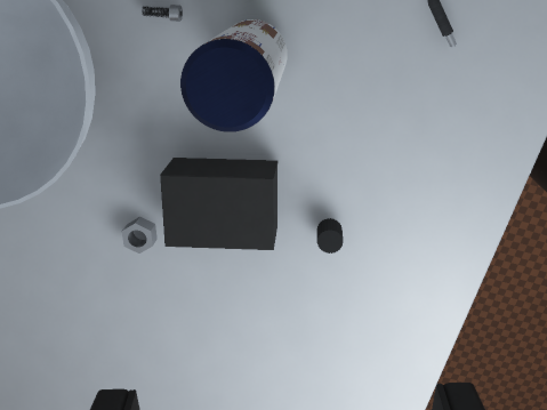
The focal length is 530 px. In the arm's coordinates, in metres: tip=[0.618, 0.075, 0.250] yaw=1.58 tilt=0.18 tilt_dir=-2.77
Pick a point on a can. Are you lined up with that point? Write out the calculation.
Can: at (234, 75)
Going straight down, the gripper lands at: (309, 95)
Gap right in the picture: about -0.039 m
Gap up in the picture: about 0.041 m
Picture right, in the arm's axes = (cos(yaw), sin(yaw)) = (cos(1.58), sin(1.58)) = (-0.009, 1.000)
Picture up, in the arm's axes = (-sin(yaw), cos(yaw)) = (-1.000, -0.009)
Move = gap right * picture right + gap up * picture up = -0.039 * (-0.009, 1.000) + 0.041 * (-1.000, -0.009) = (-0.041, -0.039) m
Goal = tip + move = (0.618, 0.075) + (-0.041, -0.039) = (0.577, 0.036) m
Length of the move = sqrt((-0.041)^2 + (-0.039)^2) = 0.057 m
Lined up (within 0.02 m)? 0.057 >= 0.02, so no
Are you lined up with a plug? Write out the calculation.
Plug: at (441, 18)
Going straight down, the gripper lands at: (309, 95)
Gap right in the picture: about 0.099 m
Gap up in the picture: about 0.062 m
Picture right, in the arm's axes = (cos(yaw), sin(yaw)) = (cos(1.58), sin(1.58)) = (-0.009, 1.000)
Picture up, in the arm's axes = (-sin(yaw), cos(yaw)) = (-1.000, -0.009)
Move = gap right * picture right + gap up * picture up = 0.099 * (-0.009, 1.000) + 0.062 * (-1.000, -0.009) = (-0.063, 0.098) m
Goal = tip + move = (0.618, 0.075) + (-0.063, 0.098) = (0.555, 0.173) m
Length of the move = sqrt((-0.063)^2 + 0.098^2) = 0.117 m
Lined up (within 0.02 m)? 0.117 >= 0.02, so no
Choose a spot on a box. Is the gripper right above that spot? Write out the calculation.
Box: at (219, 203)
Going straight down, the gripper lands at: (309, 95)
Gap right in the picture: about -0.069 m
Gap up in the picture: about -0.077 m
Picture right, in the arm's axes = (cos(yaw), sin(yaw)) = (cos(1.58), sin(1.58)) = (-0.009, 1.000)
Picture up, in the arm's axes = (-sin(yaw), cos(yaw)) = (-1.000, -0.009)
Move = gap right * picture right + gap up * picture up = -0.069 * (-0.009, 1.000) + (-0.077) * (-1.000, -0.009) = (0.078, -0.068) m
Goal = tip + move = (0.618, 0.075) + (0.078, -0.068) = (0.696, 0.007) m
Length of the move = sqrt(0.078^2 + (-0.068)^2) = 0.103 m
Lined up (within 0.02 m)? 0.103 >= 0.02, so no
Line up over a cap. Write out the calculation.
Cap: at (329, 235)
Going straight down, the gripper lands at: (309, 95)
Gap right in the picture: about 0.018 m
Gap up in the picture: about -0.114 m
Picture right, in the arm's axes = (cos(yaw), sin(yaw)) = (cos(1.58), sin(1.58)) = (-0.009, 1.000)
Picture up, in the arm's axes = (-sin(yaw), cos(yaw)) = (-1.000, -0.009)
Move = gap right * picture right + gap up * picture up = 0.018 * (-0.009, 1.000) + (-0.114) * (-1.000, -0.009) = (0.114, 0.019) m
Goal = tip + move = (0.618, 0.075) + (0.114, 0.019) = (0.732, 0.094) m
Length of the move = sqrt(0.114^2 + 0.019^2) = 0.116 m
Lined up before the move (within 0.02 m)? 0.116 >= 0.02, so no
